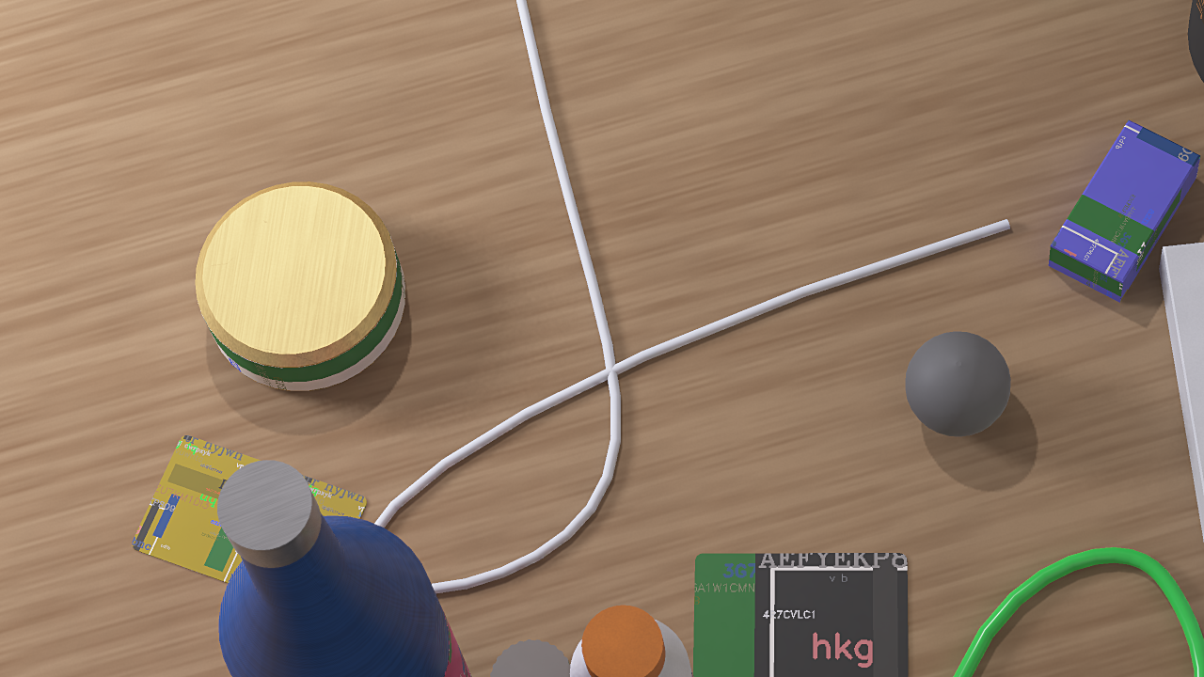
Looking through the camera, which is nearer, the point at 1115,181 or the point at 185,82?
the point at 1115,181

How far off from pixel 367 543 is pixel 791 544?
10.48 inches

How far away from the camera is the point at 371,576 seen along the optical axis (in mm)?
1054

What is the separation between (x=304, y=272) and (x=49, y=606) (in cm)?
17.4

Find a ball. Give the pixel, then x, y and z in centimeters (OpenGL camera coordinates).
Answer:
(958, 384), at (14.2, -1.8, -125.9)

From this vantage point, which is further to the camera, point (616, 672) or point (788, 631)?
point (788, 631)

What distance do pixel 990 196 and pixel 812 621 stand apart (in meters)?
0.203

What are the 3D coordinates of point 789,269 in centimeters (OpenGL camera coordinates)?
(7.9, 2.9, -133.0)

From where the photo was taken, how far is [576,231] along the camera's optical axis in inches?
52.82

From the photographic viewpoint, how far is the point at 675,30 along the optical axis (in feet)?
4.528

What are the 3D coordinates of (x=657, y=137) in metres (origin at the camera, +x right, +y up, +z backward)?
(0.024, 0.087, -1.360)

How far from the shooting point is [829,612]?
1269 millimetres

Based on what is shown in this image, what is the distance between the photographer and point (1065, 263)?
1.308 meters

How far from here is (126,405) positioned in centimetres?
133.3

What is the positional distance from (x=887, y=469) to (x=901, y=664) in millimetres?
84

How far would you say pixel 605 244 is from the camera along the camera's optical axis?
1.343 metres

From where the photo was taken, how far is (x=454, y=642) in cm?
114.0

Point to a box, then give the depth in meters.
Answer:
(1124, 211), 1.303 meters

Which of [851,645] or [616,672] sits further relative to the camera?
[851,645]
